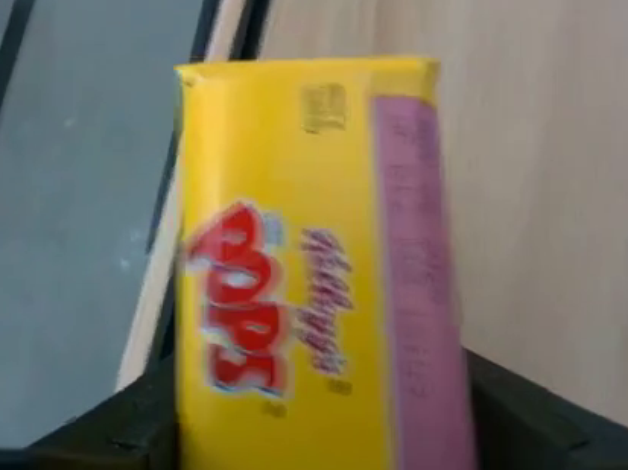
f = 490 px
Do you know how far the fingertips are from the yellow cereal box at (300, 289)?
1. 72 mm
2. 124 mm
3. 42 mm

3. 42 mm

